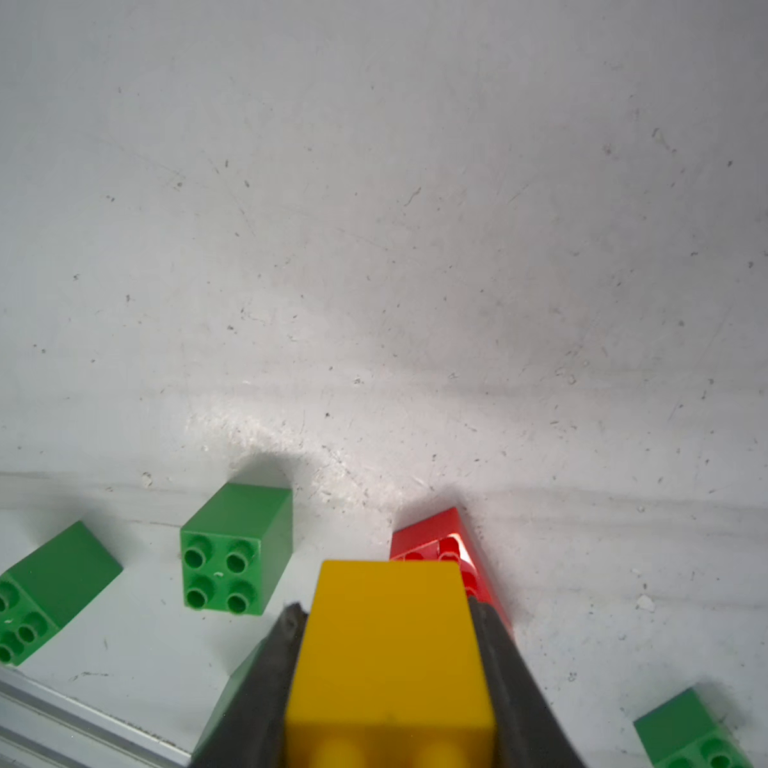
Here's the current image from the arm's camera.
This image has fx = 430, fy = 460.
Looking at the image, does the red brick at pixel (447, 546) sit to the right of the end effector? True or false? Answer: True.
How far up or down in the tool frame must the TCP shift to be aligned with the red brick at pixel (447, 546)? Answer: Down by 0.045 m.
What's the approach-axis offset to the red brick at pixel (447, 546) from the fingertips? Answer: 0.066 m.
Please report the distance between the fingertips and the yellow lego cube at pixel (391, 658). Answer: 0.024 m.
